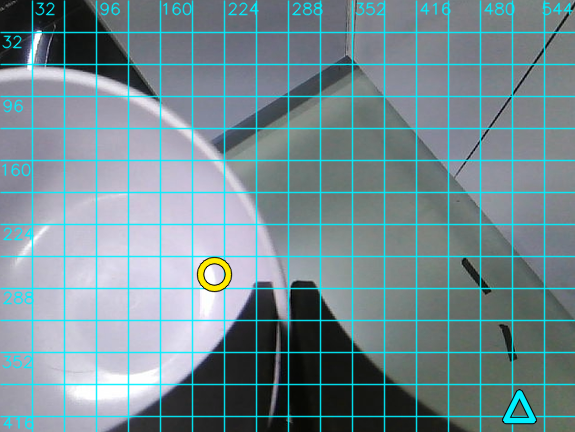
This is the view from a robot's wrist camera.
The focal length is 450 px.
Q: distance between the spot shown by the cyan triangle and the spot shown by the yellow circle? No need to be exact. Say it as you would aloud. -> One hundred nine centimetres.
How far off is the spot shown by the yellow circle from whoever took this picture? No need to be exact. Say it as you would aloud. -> Fifteen centimetres.
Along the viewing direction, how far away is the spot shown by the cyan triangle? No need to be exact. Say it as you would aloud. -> One hundred one centimetres.
